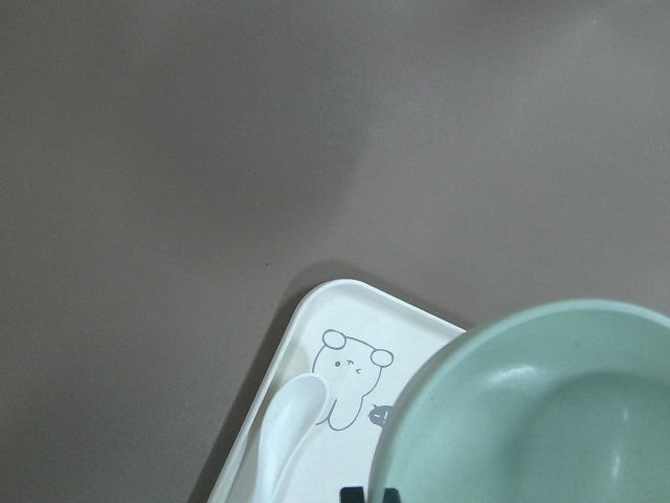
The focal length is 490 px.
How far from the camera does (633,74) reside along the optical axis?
412 mm

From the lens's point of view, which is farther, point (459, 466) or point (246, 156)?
point (246, 156)

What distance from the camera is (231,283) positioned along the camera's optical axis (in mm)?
285

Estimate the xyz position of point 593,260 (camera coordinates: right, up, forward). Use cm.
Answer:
(22.3, -0.5, 42.1)

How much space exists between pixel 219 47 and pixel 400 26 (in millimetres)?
119

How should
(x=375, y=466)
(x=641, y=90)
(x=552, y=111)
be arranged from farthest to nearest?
(x=641, y=90) > (x=552, y=111) > (x=375, y=466)

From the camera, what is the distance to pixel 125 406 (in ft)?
0.879

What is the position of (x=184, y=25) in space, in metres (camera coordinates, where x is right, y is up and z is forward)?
(-0.079, 0.120, 0.255)

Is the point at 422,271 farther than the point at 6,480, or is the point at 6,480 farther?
the point at 422,271

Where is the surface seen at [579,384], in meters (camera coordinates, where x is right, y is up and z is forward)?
(0.101, -0.054, 0.202)

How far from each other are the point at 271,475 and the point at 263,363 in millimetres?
68

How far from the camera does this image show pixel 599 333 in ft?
0.637

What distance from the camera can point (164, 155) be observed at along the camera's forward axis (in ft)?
0.852

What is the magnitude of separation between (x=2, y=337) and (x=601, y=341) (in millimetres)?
274

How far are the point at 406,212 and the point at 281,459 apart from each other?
0.178 meters

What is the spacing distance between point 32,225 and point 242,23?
15.2cm

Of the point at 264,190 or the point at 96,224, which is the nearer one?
the point at 96,224

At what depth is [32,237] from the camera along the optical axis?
0.238 m

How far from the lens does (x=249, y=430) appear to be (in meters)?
0.291

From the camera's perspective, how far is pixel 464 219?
35.4 centimetres

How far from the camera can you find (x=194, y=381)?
11.14 inches

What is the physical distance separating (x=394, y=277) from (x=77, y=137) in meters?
0.205

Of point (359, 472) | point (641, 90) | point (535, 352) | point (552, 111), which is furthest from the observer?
point (641, 90)
